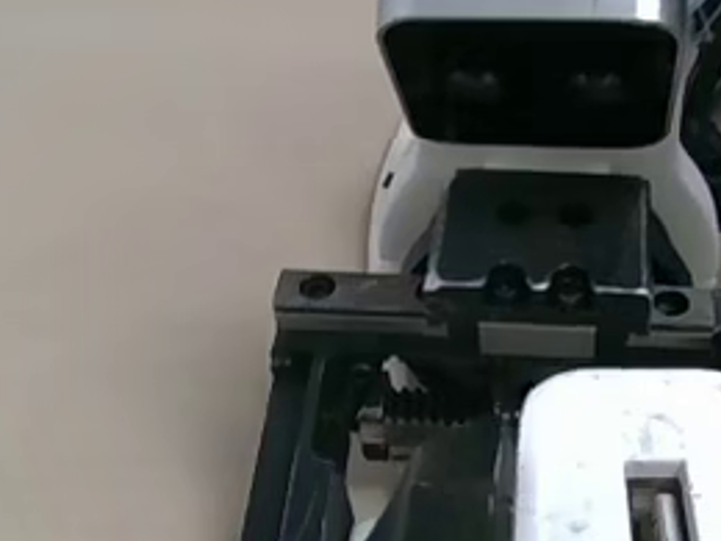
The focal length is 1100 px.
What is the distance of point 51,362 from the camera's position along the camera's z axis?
0.273 meters

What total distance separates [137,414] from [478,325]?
10.6 centimetres

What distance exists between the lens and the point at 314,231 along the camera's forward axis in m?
0.323

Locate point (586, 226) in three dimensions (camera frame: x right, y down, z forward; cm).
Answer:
(3.7, -0.7, 17.5)

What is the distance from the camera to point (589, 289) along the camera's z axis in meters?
0.171

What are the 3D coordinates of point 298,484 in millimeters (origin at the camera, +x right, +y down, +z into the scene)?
(-9, 33, 172)

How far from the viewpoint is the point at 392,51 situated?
0.155 metres

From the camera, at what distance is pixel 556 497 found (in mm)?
83

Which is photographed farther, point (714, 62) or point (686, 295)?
point (714, 62)

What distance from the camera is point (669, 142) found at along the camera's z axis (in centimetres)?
17.7

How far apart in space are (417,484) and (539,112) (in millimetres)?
95

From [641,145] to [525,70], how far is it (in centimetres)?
3.0

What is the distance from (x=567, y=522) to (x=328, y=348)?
0.351 ft

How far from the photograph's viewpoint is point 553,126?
0.559 ft

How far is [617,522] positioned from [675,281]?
11.9cm

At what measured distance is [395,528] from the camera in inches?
3.11

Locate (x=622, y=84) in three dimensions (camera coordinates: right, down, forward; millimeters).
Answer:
(38, -27, 156)

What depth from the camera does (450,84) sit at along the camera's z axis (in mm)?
162

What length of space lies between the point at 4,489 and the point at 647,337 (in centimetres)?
13.7
